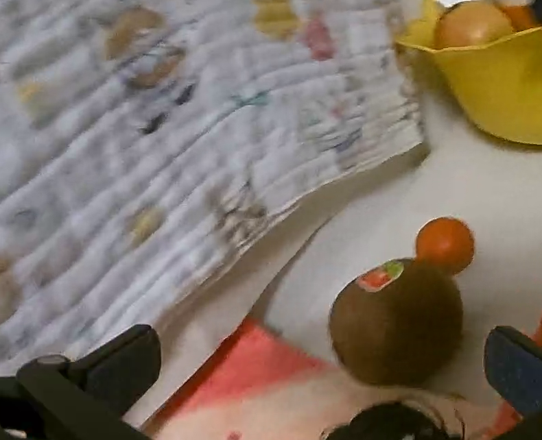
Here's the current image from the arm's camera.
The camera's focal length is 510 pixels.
the table at [490, 198] → the small orange at [445, 242] length (millimetres): 66
straight-line distance the pale round fruit at [473, 25] to the white cloth at [30, 20] (millimetres): 256
further back: the pale round fruit at [473, 25] or the spot at [175, 62]: pale round fruit at [473, 25]
the kiwi at [397, 321] distance from lens (millimetres): 211
